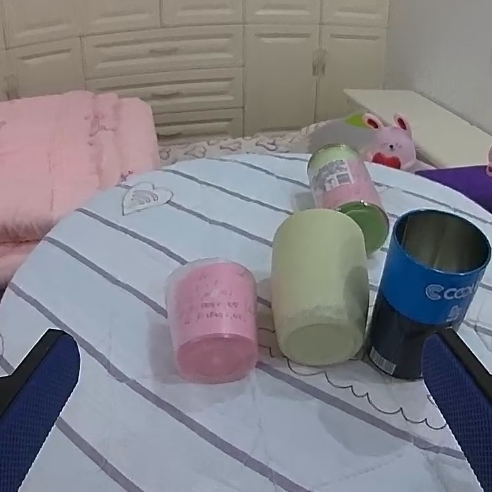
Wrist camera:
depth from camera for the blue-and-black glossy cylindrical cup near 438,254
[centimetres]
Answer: It's about 26.5 cm away.
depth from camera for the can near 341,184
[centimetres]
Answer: It's about 39.4 cm away.
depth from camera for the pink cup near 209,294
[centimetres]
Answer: It's about 27.5 cm away.
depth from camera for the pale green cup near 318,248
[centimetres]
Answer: It's about 30.0 cm away.
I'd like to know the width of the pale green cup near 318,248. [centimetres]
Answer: About 6.8 cm.
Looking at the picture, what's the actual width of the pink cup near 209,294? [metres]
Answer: Approximately 0.058 m.
